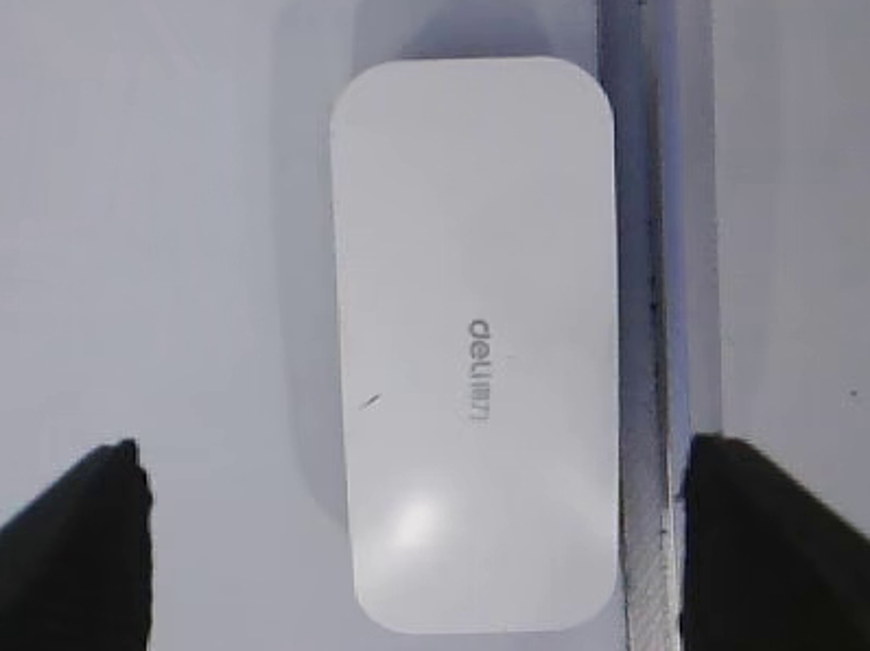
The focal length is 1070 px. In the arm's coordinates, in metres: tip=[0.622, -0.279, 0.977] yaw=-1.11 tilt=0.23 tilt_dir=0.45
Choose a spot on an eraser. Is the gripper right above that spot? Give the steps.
Eraser: at (475, 348)
Spot straight below the gripper: (403, 295)
Gap right in the picture: about 0.017 m
Gap up in the picture: about -0.012 m
Picture right, in the arm's axes = (cos(yaw), sin(yaw)) = (cos(-1.11), sin(-1.11)) = (0.445, -0.896)
Picture up, in the arm's axes = (-sin(yaw), cos(yaw)) = (0.896, 0.445)
Move = gap right * picture right + gap up * picture up = 0.017 * (0.445, -0.896) + (-0.012) * (0.896, 0.445) = (-0.003, -0.021) m
Target = tip + move = (0.622, -0.279) + (-0.003, -0.021) = (0.619, -0.300) m
Length of the move = sqrt((-0.003)^2 + (-0.021)^2) = 0.021 m
Lined up (within 0.02 m)? 0.021 >= 0.02, so no
